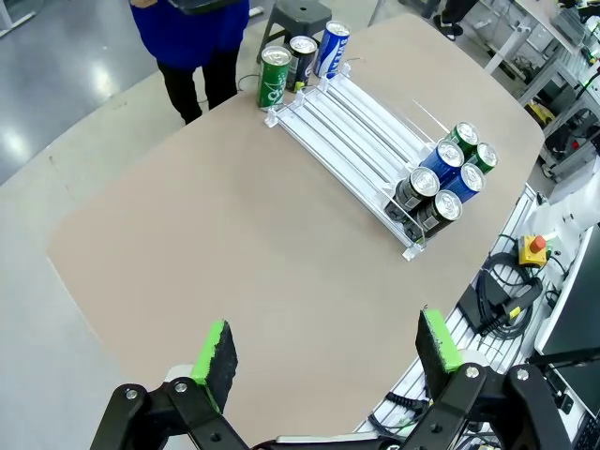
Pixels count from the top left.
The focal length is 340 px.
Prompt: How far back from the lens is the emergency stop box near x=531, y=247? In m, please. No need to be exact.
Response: 0.77 m

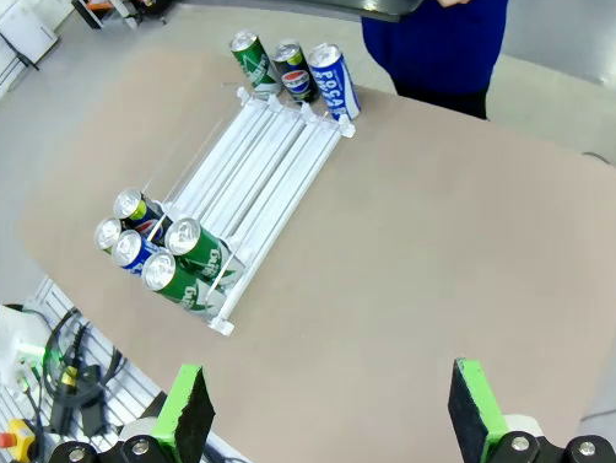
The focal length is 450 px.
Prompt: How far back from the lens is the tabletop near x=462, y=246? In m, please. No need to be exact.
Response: 0.56 m

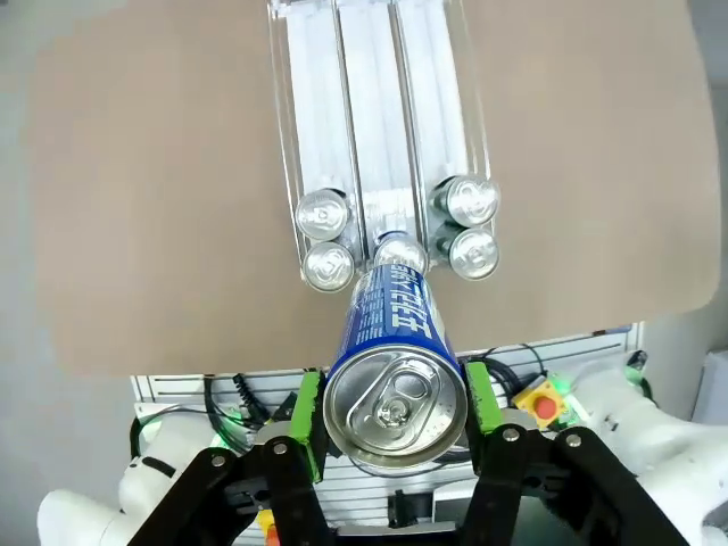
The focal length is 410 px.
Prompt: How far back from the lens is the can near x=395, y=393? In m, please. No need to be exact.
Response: 0.14 m

